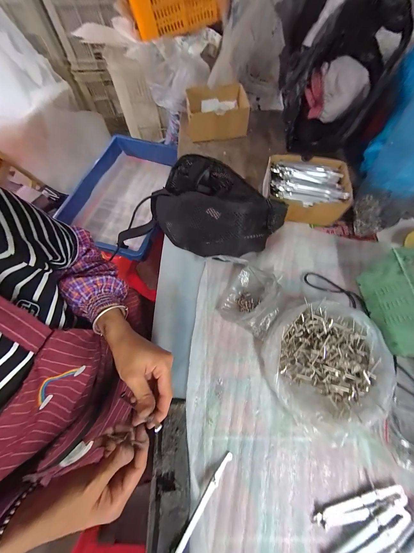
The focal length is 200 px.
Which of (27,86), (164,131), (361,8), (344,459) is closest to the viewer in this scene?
(344,459)

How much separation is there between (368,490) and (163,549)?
27.7 cm

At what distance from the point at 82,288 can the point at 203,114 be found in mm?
519

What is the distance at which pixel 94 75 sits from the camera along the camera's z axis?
3.877 feet

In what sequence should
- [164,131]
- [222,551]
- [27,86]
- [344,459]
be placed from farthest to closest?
[27,86], [164,131], [344,459], [222,551]

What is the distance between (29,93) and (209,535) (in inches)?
77.91

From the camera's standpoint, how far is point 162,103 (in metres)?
0.684

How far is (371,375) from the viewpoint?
0.289 meters

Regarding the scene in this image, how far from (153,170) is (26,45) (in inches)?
45.36

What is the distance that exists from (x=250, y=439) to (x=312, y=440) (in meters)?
0.091

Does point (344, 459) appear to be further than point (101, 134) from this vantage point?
No

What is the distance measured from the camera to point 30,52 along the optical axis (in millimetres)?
1048

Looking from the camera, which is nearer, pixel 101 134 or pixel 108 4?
pixel 108 4

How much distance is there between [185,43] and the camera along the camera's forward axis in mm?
688

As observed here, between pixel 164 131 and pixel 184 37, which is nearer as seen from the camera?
pixel 184 37

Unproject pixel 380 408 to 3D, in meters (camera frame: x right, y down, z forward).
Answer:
(0.246, 0.187, 0.280)

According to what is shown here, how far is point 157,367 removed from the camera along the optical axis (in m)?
0.255

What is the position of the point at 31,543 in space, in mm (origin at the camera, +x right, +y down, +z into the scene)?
(-174, 265, 196)

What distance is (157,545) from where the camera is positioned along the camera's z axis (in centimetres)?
24.4

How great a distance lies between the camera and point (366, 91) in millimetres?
407

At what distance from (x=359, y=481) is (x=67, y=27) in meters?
2.025

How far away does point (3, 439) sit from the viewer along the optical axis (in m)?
0.202

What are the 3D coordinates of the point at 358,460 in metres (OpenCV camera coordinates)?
(0.216, 0.262, 0.281)
